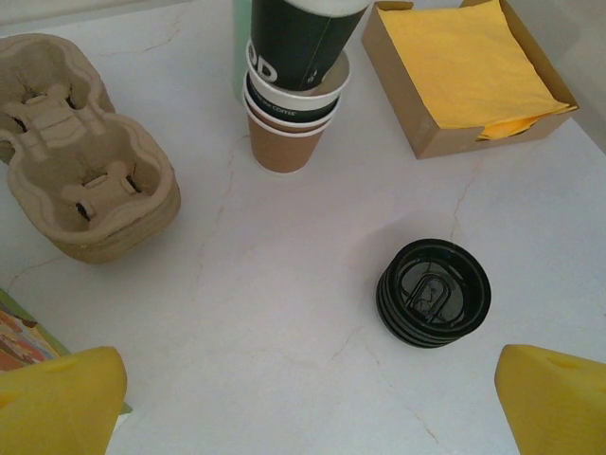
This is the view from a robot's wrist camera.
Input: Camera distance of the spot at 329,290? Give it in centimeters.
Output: 36.7
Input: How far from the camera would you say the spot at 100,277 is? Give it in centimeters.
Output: 33.7
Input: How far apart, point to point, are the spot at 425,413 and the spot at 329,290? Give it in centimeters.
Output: 14.1
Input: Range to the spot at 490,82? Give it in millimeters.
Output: 474
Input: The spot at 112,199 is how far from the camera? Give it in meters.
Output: 0.320
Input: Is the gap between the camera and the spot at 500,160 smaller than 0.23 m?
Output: No
